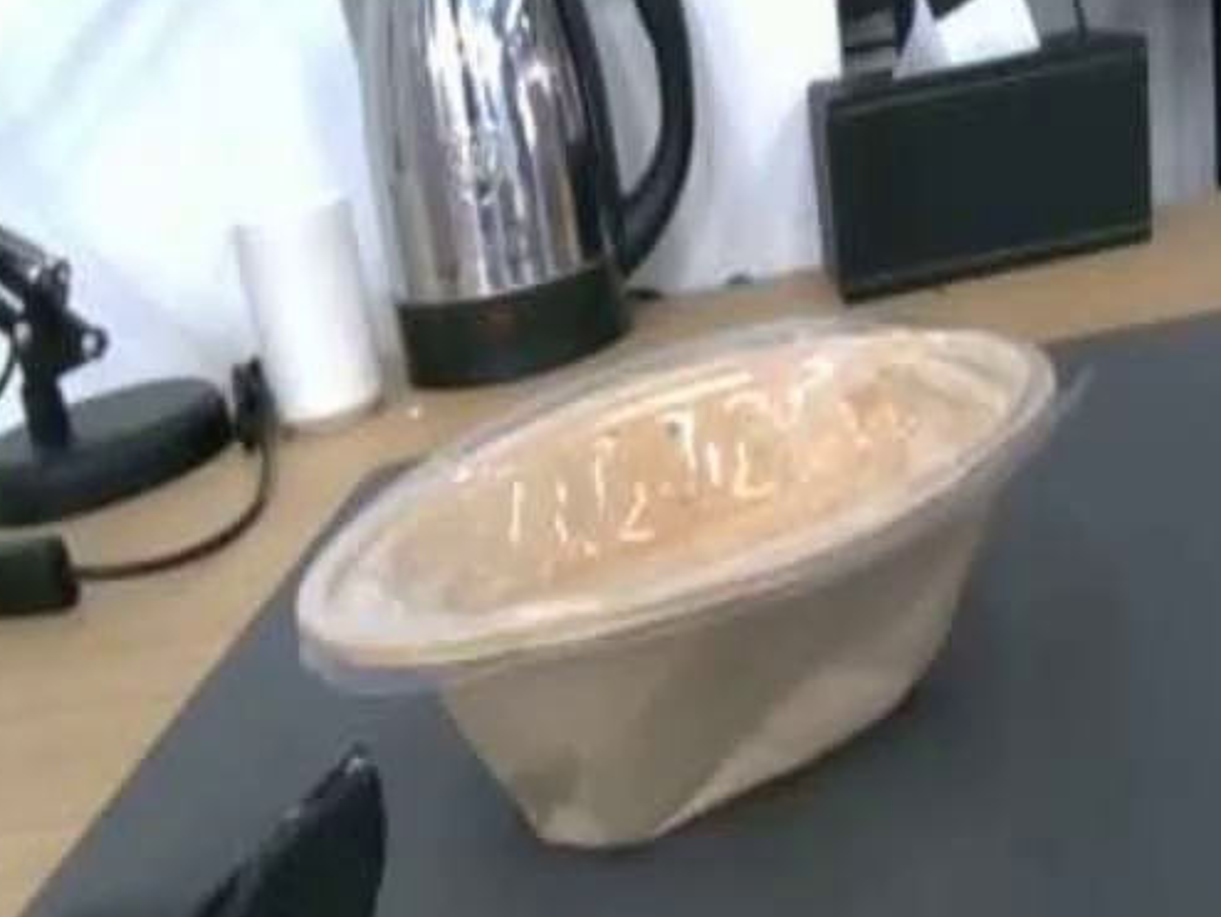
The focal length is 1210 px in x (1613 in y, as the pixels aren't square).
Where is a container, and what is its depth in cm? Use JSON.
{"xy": [695, 661], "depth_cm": 27.7}
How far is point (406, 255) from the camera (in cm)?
74.7
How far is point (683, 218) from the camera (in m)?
0.87
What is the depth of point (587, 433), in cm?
37.9
